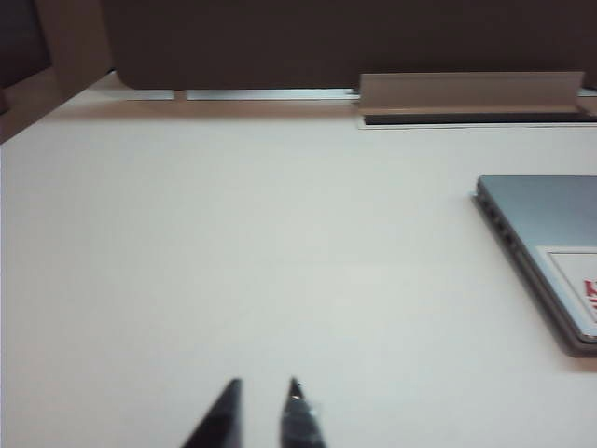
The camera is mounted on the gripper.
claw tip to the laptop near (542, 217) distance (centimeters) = 36.7
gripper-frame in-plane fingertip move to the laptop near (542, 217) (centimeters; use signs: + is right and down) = (21.9, 10.0)
